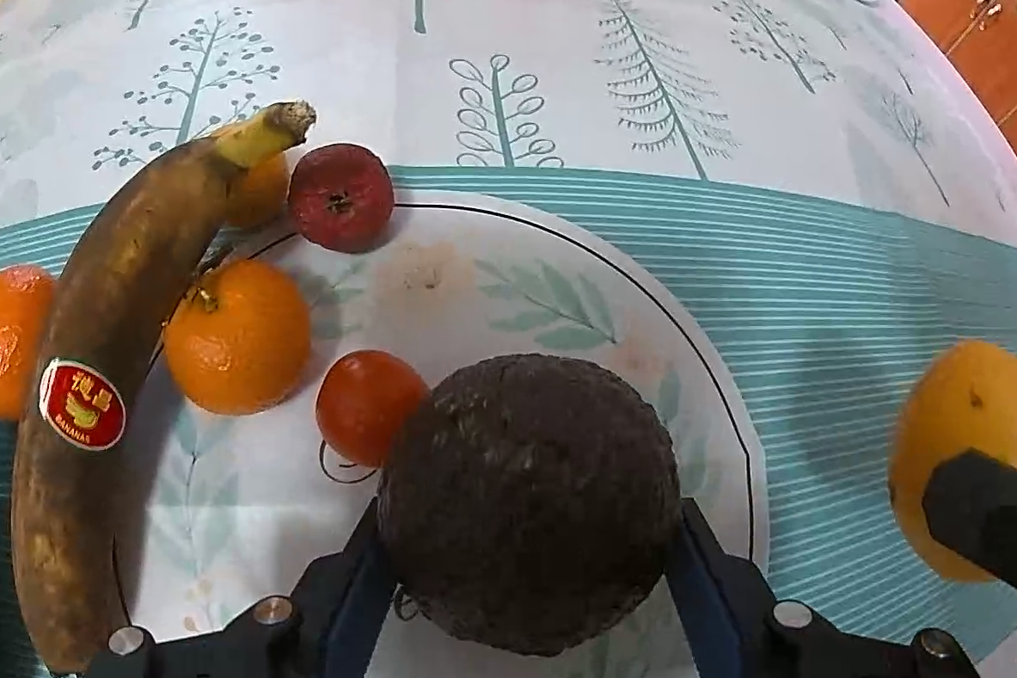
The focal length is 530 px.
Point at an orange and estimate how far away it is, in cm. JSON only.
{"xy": [235, 342], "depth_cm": 11.0}
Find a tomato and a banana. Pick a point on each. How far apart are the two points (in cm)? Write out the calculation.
Tomato: at (368, 392), depth ≈ 11.6 cm
Banana: at (130, 268), depth ≈ 9.3 cm
Gap across the image ≈ 6.1 cm
Depth gap = 11.6 − 9.3 = 2.3 cm
Total distance = √(gap across the image² + depth gap²) = √(6.1² + 2.3²) = 6.5 cm
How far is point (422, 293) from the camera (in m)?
0.156
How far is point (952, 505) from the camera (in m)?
0.072
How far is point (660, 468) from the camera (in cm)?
9.7
